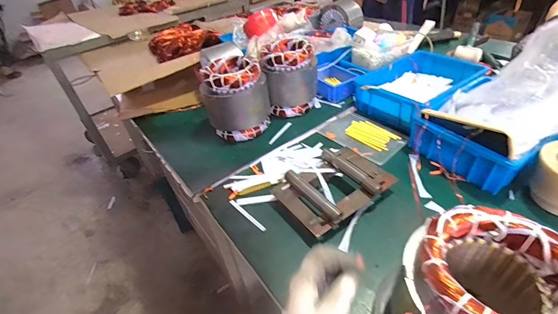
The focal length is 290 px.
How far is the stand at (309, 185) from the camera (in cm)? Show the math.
Endpoints: (292, 215), (368, 159)
True size ≈ 17.5 cm
Size in pixels = √((368 - 292)² + (215 - 159)²) = 94 px
Depth = focal length · true size / size in pixels = 290 · 17.5 / 94 = 54.0 cm
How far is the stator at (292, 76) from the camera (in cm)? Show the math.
Endpoints: (288, 37), (288, 117)
True size ≈ 21.1 cm
Size in pixels = 117 - 37 = 80 px
Depth = focal length · true size / size in pixels = 290 · 21.1 / 80 = 76.5 cm
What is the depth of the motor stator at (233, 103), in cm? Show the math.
Endpoints: (234, 55), (234, 141)
True size ≈ 20.9 cm
Size in pixels = 141 - 55 = 86 px
Depth = focal length · true size / size in pixels = 290 · 20.9 / 86 = 70.5 cm
